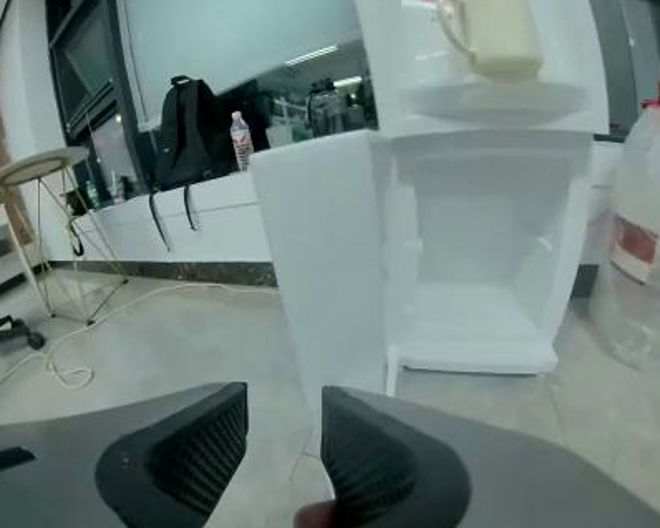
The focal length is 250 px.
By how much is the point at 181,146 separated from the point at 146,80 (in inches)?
27.41

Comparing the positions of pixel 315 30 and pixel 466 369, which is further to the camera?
pixel 315 30

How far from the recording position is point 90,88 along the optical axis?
102.9 cm

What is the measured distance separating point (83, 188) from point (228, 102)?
4.727 ft

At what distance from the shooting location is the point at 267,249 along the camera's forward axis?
2.526 feet

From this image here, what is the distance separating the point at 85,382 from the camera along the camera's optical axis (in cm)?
44.2

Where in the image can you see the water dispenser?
(465, 63)

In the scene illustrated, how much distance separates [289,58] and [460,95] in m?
0.90

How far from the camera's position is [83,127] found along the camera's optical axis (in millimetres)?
1142

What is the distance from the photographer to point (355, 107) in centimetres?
90.5

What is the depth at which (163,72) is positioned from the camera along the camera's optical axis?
93.6cm

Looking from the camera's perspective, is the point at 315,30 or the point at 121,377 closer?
the point at 121,377

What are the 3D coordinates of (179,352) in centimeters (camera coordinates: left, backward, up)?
(38.7, -56.1, -23.9)

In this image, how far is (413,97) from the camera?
0.848ft

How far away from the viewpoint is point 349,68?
0.85 m

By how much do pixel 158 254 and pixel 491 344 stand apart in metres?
1.20

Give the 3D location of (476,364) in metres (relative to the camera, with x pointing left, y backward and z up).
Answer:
(-0.261, -0.405, -0.172)

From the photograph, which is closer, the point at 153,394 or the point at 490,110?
the point at 490,110
